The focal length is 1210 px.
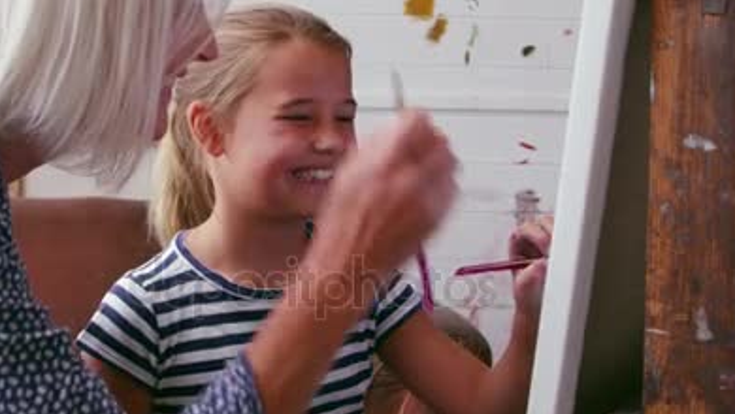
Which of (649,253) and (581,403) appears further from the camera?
(581,403)

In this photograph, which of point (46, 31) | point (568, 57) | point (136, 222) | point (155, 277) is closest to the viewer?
point (46, 31)

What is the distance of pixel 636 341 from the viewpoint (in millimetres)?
1110

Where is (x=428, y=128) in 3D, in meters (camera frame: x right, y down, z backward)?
(0.05, -0.06, -0.93)

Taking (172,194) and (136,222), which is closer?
(172,194)

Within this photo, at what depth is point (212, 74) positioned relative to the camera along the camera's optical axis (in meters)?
1.37

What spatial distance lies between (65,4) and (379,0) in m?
2.71

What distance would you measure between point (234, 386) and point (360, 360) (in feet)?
1.61

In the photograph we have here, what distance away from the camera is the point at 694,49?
0.85 metres

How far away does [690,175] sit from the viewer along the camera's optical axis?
865 millimetres

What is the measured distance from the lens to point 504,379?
1267mm

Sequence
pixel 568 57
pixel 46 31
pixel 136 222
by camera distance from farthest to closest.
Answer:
pixel 568 57
pixel 136 222
pixel 46 31

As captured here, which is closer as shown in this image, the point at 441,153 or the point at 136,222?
the point at 441,153

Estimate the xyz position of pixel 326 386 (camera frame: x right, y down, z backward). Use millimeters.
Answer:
(-43, 190, -1280)

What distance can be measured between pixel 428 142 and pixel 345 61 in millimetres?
456

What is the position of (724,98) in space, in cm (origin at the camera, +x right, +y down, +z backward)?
(25, -8, -85)

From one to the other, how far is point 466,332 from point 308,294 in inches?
48.3

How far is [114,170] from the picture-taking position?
3.28 feet

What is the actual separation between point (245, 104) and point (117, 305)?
27cm

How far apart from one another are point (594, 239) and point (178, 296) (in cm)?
49

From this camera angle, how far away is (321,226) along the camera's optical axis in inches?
36.2

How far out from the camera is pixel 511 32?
143 inches

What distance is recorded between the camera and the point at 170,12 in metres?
0.93
